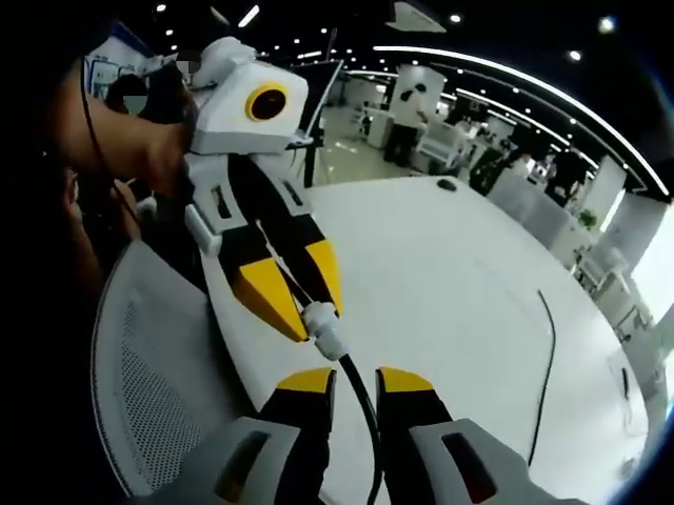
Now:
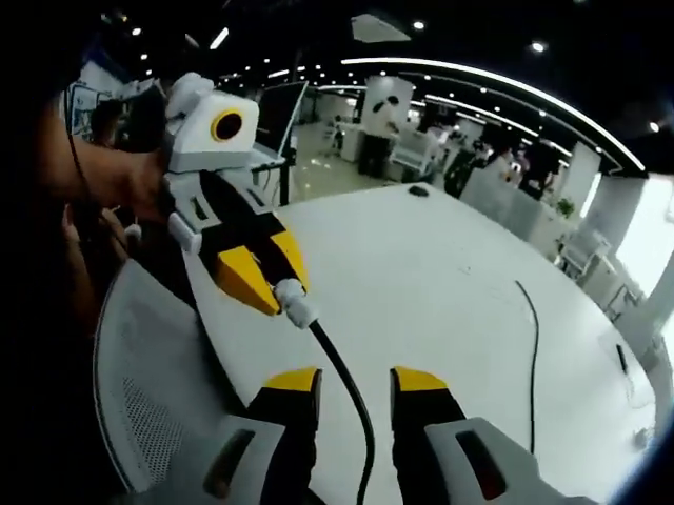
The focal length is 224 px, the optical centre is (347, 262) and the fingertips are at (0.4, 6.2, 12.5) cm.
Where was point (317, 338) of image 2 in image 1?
[343, 366]
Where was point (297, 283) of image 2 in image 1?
[331, 307]
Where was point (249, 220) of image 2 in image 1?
[281, 221]
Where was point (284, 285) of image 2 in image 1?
[316, 309]
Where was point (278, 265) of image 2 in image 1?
[311, 283]
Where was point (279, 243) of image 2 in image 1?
[315, 256]
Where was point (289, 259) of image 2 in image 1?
[324, 276]
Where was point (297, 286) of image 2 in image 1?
[330, 311]
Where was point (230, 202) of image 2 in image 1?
[261, 196]
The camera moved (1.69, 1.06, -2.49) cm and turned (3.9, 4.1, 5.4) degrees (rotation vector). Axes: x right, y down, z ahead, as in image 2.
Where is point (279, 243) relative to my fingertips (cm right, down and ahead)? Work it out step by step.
In image 1: (315, 256)
Lens distortion: too large to triangulate
Depth by eye ≈ 14.9 cm
Right of the camera ≈ -4.7 cm
Down from the camera ≈ -1.3 cm
Offset = (right, down, depth) − fingertips = (-4.7, -1.3, 14.9) − (0.4, 6.2, 12.5) = (-5.1, -7.5, 2.4) cm
Between the fingers? no
